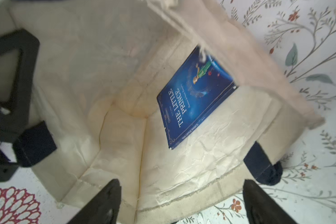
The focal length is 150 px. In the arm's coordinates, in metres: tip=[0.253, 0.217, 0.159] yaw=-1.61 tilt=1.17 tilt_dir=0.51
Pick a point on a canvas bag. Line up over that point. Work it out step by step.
Canvas bag: pixel (80, 64)
Spot straight below the gripper: (280, 186)
Error right in the picture ≈ -0.135 m
Error up in the picture ≈ 0.137 m
Picture right, in the arm's axes = (cos(yaw), sin(yaw)) = (cos(-1.61), sin(-1.61)) = (-0.039, -0.999)
Picture up, in the arm's axes = (-sin(yaw), cos(yaw)) = (0.999, -0.039)
Move = error right · picture right + error up · picture up = -0.135 · (-0.039, -0.999) + 0.137 · (0.999, -0.039) = (0.142, 0.130) m
Goal = tip + move = (0.253, 0.217) + (0.142, 0.130) = (0.395, 0.347) m
Length of the move = √(0.142² + 0.130²) = 0.193 m
Lined up to begin with (within 0.02 m)? 0.193 ≥ 0.02, so no
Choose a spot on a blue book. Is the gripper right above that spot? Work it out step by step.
Blue book: pixel (196, 97)
Spot straight below the gripper: (280, 186)
Error right in the picture ≈ -0.096 m
Error up in the picture ≈ 0.137 m
Picture right, in the arm's axes = (cos(yaw), sin(yaw)) = (cos(-1.61), sin(-1.61)) = (-0.039, -0.999)
Picture up, in the arm's axes = (-sin(yaw), cos(yaw)) = (0.999, -0.039)
Move = error right · picture right + error up · picture up = -0.096 · (-0.039, -0.999) + 0.137 · (0.999, -0.039) = (0.141, 0.091) m
Goal = tip + move = (0.253, 0.217) + (0.141, 0.091) = (0.394, 0.308) m
Length of the move = √(0.141² + 0.091²) = 0.168 m
Lined up (within 0.02 m)? 0.168 ≥ 0.02, so no
